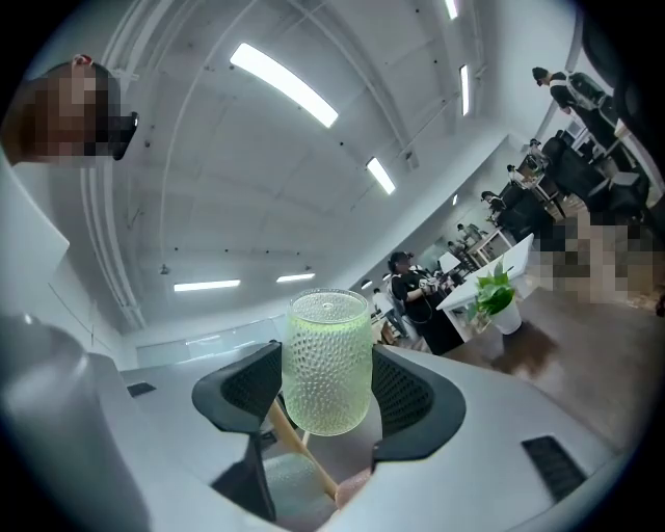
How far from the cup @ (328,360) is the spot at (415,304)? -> 1.78 m
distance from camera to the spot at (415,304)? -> 1.56 m
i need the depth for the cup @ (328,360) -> 0.08 m
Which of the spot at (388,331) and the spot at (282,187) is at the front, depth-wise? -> the spot at (282,187)
